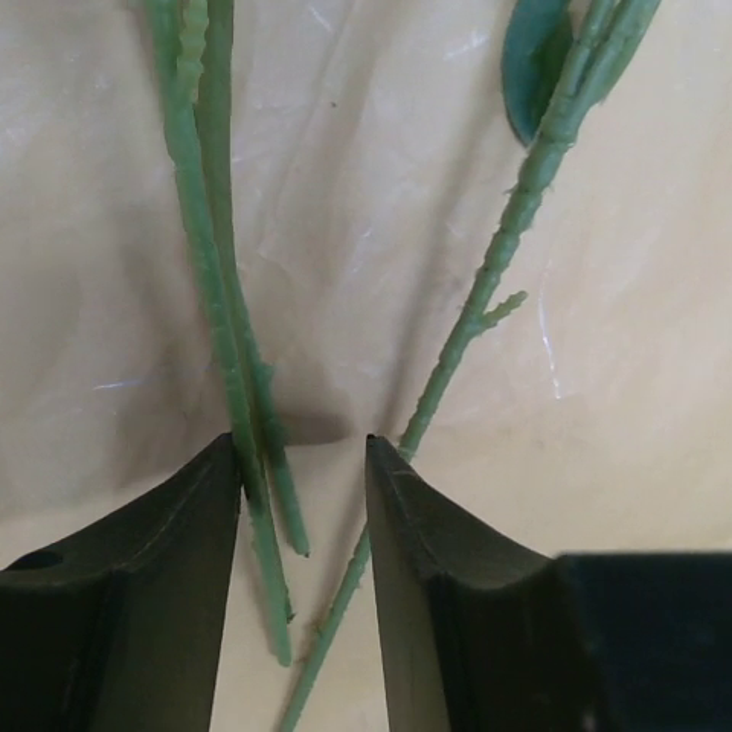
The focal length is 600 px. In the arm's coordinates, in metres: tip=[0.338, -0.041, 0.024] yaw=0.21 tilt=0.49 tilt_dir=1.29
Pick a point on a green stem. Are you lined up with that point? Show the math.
Green stem: pixel (179, 113)
Going straight down, the gripper lands at: (294, 430)
Offset right in the image: about -0.021 m
Offset up in the image: about 0.077 m
Image right, in the arm's axes = (cos(yaw), sin(yaw)) = (cos(0.21), sin(0.21)) = (0.978, 0.208)
Image up, in the arm's axes = (-sin(yaw), cos(yaw)) = (-0.208, 0.978)
Move = offset right * image right + offset up * image up = -0.021 * (0.978, 0.208) + 0.077 * (-0.208, 0.978) = (-0.037, 0.071) m
Target = tip + move = (0.338, -0.041) + (-0.037, 0.071) = (0.301, 0.030) m
Length of the move = sqrt((-0.037)^2 + 0.071^2) = 0.080 m
Lined up (within 0.02 m)? 0.080 >= 0.02, so no
